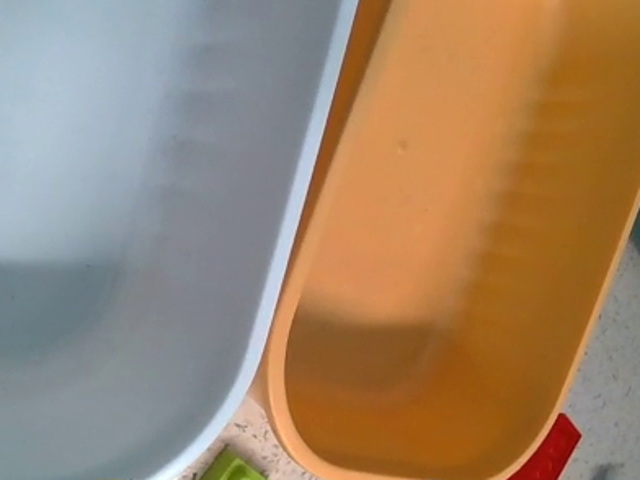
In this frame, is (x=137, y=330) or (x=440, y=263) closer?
(x=137, y=330)

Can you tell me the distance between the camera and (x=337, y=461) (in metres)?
0.195

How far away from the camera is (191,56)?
0.189 meters

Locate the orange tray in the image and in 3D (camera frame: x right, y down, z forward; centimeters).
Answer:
(487, 185), at (7.7, -2.5, 30.1)

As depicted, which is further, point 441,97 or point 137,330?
point 441,97

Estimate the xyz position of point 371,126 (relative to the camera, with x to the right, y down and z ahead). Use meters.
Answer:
(0.020, -0.045, 0.260)

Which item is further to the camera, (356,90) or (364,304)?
(364,304)

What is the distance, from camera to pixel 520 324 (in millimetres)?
284

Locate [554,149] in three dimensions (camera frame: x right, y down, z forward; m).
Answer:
(0.104, -0.040, 0.295)

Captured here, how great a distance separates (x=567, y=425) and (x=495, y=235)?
14.4 centimetres

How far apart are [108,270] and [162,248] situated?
21 millimetres

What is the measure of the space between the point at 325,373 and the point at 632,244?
253 mm

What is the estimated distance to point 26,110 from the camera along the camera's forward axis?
0.177 m

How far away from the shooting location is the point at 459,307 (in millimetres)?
301

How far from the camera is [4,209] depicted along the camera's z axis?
0.178 m

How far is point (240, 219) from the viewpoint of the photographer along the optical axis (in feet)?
0.551

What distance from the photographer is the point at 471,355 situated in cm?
29.2

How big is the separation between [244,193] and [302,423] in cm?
8.2
